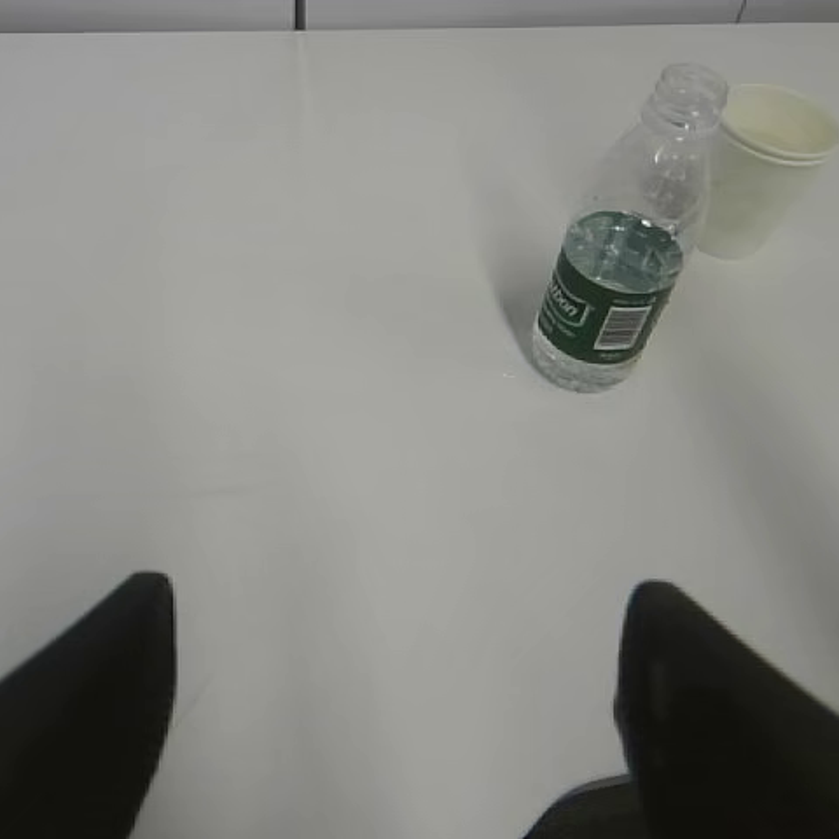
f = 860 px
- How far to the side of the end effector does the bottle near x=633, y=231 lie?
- Right by 10.4 cm.
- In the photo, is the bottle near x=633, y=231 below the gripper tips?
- No.
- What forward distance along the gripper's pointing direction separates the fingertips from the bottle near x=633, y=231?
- 29.4 cm.
